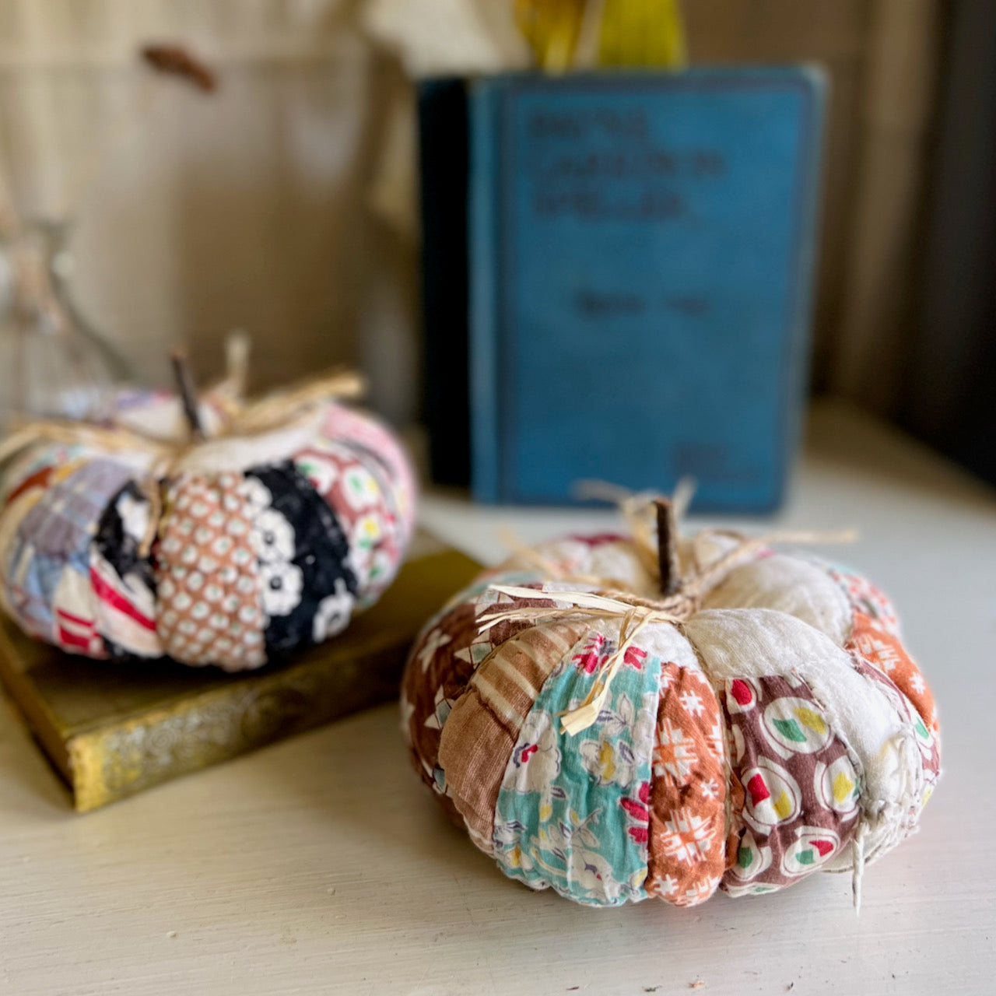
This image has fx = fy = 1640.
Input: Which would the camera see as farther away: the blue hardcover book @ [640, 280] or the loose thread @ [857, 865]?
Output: The blue hardcover book, it's more distant.
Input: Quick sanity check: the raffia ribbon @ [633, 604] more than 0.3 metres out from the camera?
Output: yes
